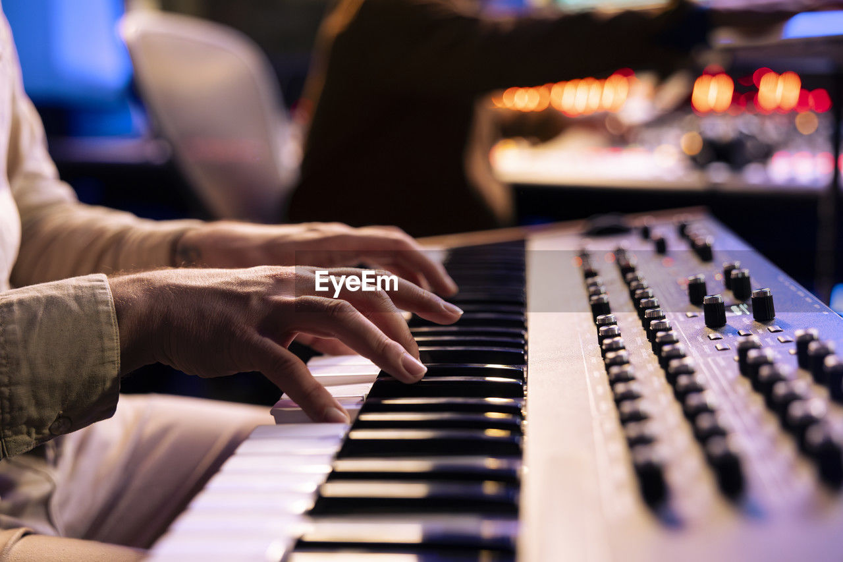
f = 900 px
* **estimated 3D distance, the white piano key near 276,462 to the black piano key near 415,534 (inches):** 3.4
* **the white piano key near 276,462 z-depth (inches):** 16.6
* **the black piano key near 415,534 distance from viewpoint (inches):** 14.5
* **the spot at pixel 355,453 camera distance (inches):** 16.7
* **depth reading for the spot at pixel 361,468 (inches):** 16.1
